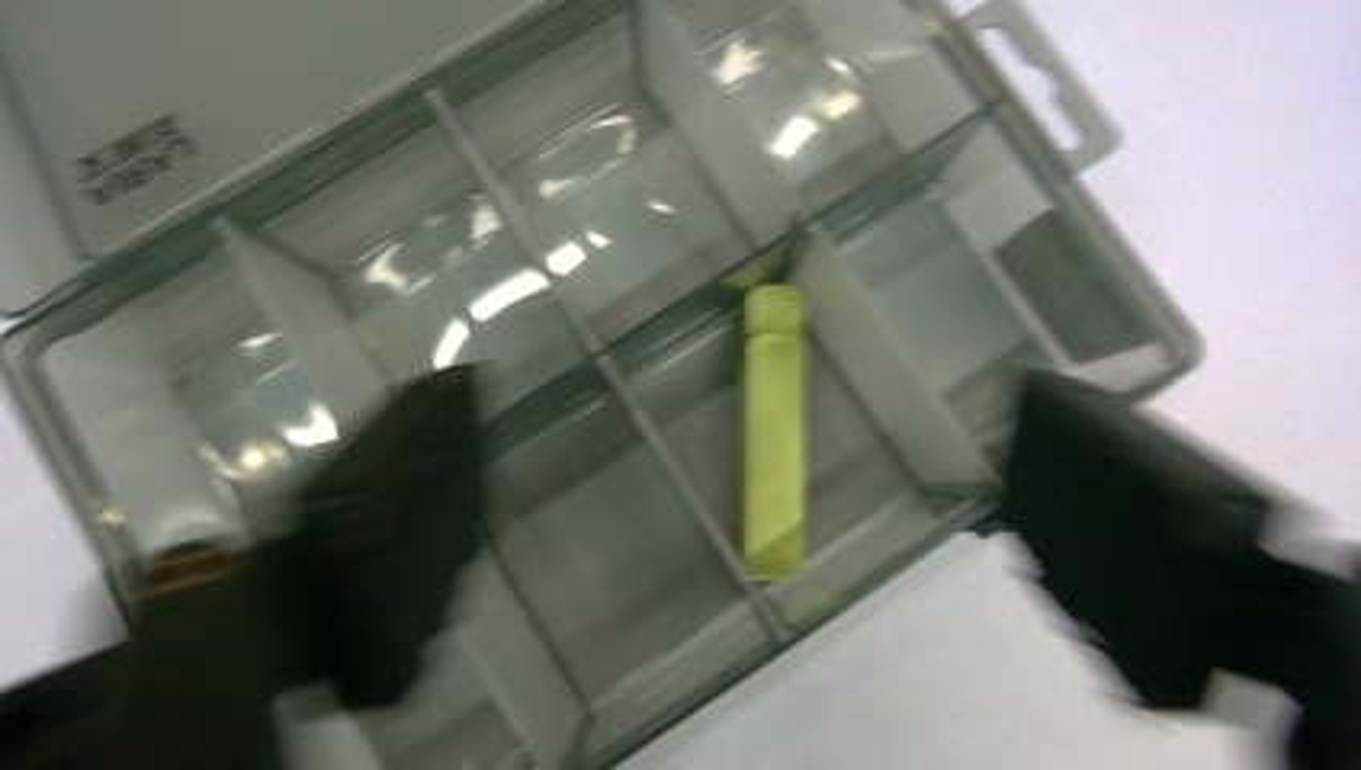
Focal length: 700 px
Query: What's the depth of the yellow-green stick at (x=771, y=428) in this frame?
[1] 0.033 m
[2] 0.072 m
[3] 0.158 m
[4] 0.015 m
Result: 3
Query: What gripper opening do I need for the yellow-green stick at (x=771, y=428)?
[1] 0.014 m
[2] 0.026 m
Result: 1
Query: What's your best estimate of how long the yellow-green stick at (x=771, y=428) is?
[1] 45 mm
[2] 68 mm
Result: 2
